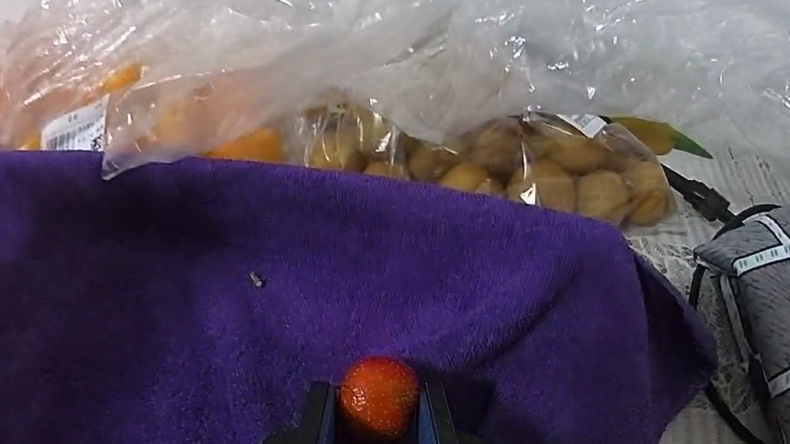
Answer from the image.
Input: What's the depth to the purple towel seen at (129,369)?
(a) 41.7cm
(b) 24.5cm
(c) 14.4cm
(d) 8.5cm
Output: c
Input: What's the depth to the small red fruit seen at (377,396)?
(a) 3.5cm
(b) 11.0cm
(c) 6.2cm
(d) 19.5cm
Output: b
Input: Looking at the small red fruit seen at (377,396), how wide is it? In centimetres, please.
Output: 1.9cm
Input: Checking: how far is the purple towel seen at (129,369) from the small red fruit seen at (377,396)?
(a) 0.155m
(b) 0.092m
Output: b
